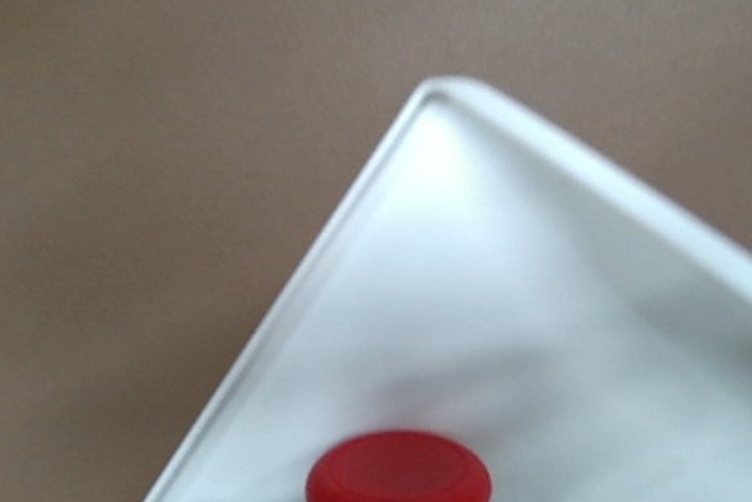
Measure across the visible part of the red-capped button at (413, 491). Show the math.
Physical span: about 3.9 cm
Edge pixels: (305, 491), (489, 491)
Span in the image = 489 - 305 = 184 px
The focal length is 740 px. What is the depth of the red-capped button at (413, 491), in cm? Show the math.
Distance = focal length * physical span / span in the image = 740 * 3.9 / 184 = 15.7 cm
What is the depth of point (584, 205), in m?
0.16
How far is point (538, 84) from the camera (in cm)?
29.2
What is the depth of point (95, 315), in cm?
32.8
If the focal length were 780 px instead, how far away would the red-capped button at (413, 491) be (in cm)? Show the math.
Distance = focal length * physical span / span in the image = 780 * 3.9 / 184 = 16.5 cm
